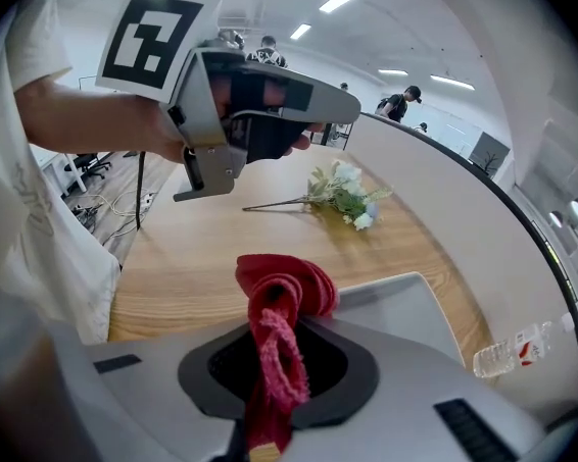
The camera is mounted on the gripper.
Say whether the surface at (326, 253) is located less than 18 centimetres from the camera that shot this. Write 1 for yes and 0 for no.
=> 0
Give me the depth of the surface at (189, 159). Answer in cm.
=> 11.4 centimetres from the camera.
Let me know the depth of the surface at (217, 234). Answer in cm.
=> Roughly 26.9 centimetres from the viewpoint.
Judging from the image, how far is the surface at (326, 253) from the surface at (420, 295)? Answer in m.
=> Roughly 0.170 metres.
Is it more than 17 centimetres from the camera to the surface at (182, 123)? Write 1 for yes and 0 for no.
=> 0
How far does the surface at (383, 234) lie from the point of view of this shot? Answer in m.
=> Somewhere near 0.369 metres.
